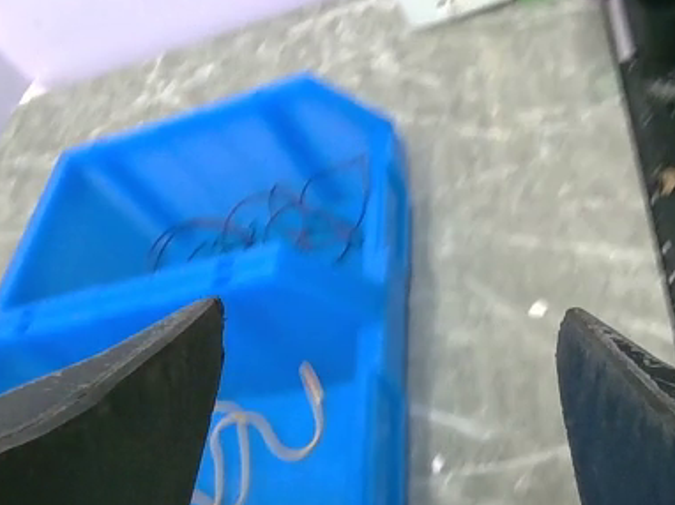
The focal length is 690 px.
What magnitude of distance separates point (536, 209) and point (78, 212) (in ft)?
1.049

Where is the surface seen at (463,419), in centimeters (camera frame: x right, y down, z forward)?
(7.1, 9.3, 38.2)

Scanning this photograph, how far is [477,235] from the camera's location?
453 mm

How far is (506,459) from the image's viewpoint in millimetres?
357

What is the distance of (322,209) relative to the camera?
0.521 meters

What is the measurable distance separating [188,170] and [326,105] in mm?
122

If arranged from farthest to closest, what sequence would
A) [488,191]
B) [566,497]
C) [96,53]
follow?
1. [96,53]
2. [488,191]
3. [566,497]

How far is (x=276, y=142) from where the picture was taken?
48.3cm

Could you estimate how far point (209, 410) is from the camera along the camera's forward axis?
14.5 centimetres

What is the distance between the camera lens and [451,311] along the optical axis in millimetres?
427

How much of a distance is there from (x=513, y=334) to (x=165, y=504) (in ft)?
1.005

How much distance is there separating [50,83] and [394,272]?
0.674m

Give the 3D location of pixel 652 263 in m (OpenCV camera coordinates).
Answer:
(0.183, 0.007, 0.382)

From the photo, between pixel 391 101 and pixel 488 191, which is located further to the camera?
pixel 391 101

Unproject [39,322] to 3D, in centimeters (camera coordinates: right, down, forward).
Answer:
(-16.8, 4.0, 41.5)

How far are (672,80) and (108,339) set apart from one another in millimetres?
389

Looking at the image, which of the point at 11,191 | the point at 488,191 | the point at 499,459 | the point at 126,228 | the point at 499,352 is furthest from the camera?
the point at 11,191

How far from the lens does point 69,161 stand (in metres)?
0.516

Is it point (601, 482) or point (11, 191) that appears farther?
point (11, 191)

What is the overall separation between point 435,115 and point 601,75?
0.428ft

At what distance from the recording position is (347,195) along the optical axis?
51.3 centimetres

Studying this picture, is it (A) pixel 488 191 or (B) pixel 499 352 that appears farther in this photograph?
(A) pixel 488 191

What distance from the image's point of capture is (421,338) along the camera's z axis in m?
0.426
